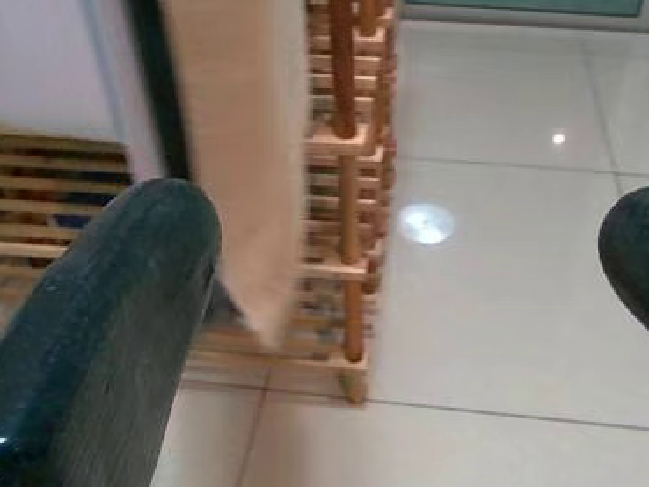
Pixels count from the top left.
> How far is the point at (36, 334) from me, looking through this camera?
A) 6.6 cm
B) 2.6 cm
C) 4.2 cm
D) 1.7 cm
A
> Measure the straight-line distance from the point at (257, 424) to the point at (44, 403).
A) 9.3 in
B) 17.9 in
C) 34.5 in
C
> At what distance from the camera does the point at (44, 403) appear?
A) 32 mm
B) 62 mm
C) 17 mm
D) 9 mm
B
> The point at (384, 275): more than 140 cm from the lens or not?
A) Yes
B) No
B
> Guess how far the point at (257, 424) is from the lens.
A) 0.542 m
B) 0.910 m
B
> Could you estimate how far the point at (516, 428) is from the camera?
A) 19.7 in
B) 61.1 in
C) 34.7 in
C
